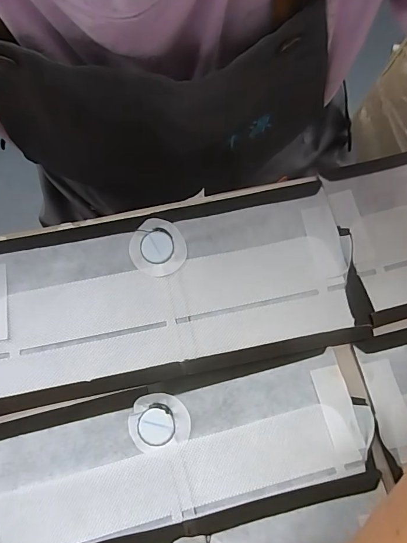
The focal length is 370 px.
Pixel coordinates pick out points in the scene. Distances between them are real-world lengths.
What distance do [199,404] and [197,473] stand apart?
39mm

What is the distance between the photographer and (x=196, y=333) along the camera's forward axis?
229 mm

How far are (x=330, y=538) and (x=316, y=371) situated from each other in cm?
9.2

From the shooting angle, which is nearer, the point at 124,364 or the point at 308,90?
the point at 124,364

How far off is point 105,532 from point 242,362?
0.409 ft

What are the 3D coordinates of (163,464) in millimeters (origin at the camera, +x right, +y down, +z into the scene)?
(-24, 113, 203)

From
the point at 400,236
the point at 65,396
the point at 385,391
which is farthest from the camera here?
the point at 400,236

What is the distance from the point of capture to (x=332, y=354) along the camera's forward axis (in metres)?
0.235

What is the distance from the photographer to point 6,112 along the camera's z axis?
258 millimetres

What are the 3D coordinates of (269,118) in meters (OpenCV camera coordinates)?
(0.044, -0.106, 0.279)

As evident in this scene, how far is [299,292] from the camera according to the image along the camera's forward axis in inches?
9.61

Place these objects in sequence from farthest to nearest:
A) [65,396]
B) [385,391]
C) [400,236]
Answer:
1. [400,236]
2. [385,391]
3. [65,396]

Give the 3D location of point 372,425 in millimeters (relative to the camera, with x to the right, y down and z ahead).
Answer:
(98, 91, 220)

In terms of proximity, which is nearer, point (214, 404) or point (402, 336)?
point (214, 404)

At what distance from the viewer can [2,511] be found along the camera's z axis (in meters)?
0.183

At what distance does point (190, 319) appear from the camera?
232 mm

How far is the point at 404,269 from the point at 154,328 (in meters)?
0.167

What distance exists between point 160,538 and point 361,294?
0.188m

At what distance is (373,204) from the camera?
0.879 feet

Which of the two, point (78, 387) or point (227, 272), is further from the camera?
point (227, 272)

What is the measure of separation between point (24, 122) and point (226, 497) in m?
0.286

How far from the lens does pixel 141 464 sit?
7.93 inches

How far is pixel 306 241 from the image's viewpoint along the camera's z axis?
0.253 meters
